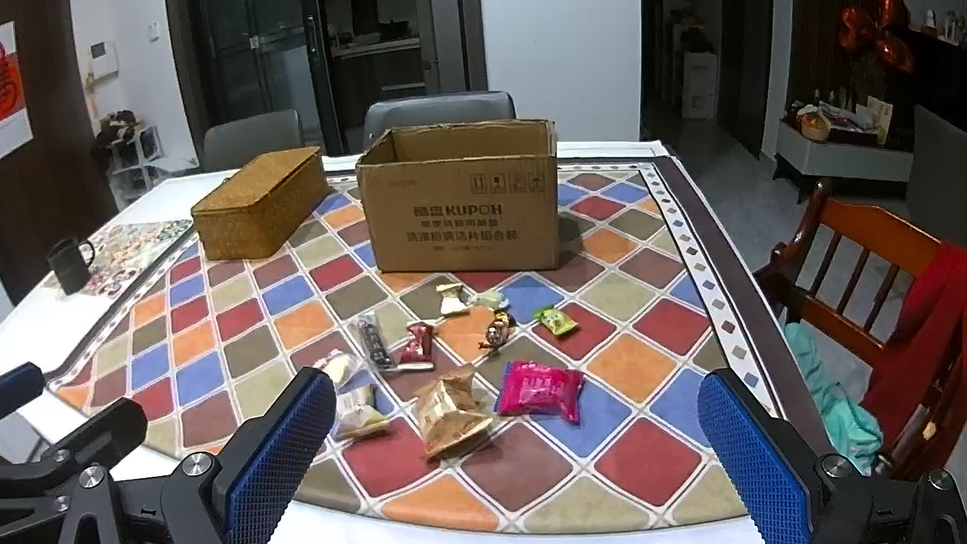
### The cardboard box at pixel (452, 196): which way does the wicker basket at pixel (245, 219) have to move to get there, right or left?
right

### Would the gripper, opening to 12 centimetres, be too small for the cardboard box at pixel (452, 196)?
yes

